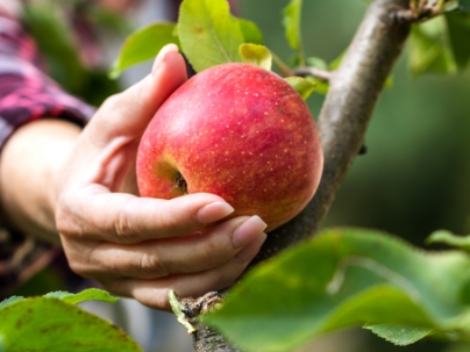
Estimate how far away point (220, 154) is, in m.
0.941
